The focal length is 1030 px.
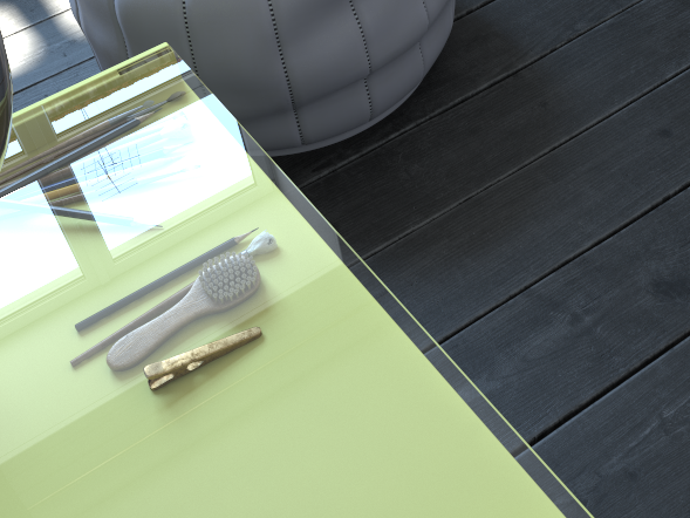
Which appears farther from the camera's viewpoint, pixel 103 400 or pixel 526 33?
pixel 103 400

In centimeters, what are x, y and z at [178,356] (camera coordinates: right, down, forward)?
(-170, 98, 1085)

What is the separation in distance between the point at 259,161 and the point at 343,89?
913cm

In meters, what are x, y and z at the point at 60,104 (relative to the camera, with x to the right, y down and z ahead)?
(-2.90, -1.57, 10.48)

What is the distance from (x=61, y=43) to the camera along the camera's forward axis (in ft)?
6.03

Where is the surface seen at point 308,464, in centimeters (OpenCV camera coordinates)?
(-36, 203, 1068)

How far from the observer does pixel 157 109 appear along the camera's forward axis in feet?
34.4

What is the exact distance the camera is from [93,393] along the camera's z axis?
1086 cm

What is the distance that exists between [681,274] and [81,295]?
1003 cm

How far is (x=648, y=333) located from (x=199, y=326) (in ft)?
32.0

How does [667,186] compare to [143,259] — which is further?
[143,259]

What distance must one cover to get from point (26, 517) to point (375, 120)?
1005cm

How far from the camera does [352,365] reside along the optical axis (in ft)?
34.9

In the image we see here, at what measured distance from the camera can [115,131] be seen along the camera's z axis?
10.6 m

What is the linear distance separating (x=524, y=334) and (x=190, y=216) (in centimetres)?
962

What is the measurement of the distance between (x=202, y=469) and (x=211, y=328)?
1388mm

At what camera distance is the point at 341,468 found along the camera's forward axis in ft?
34.8

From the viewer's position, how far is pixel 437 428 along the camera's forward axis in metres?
10.4

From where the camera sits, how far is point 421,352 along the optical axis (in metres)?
10.5

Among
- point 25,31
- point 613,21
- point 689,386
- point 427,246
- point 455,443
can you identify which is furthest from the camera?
point 455,443

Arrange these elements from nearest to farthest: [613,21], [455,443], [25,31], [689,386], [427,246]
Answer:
1. [689,386]
2. [427,246]
3. [613,21]
4. [25,31]
5. [455,443]

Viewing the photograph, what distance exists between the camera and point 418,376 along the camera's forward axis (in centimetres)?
1047

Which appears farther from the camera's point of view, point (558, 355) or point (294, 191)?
point (294, 191)
